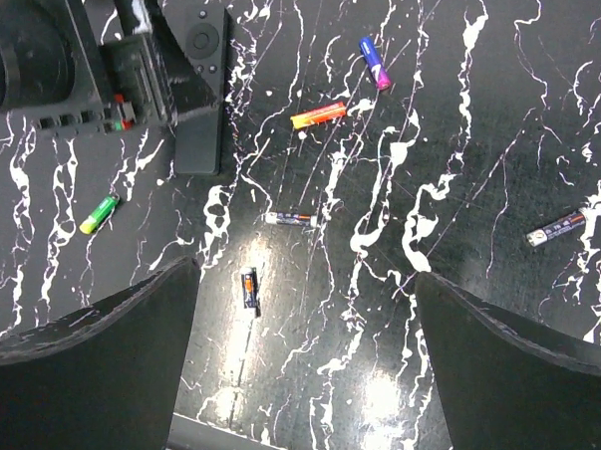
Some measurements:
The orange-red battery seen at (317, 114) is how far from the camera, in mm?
316mm
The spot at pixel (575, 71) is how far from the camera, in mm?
283mm
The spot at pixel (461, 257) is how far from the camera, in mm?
291mm
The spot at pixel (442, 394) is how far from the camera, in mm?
120mm
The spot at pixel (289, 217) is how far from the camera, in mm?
316mm
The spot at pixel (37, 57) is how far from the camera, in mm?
202mm
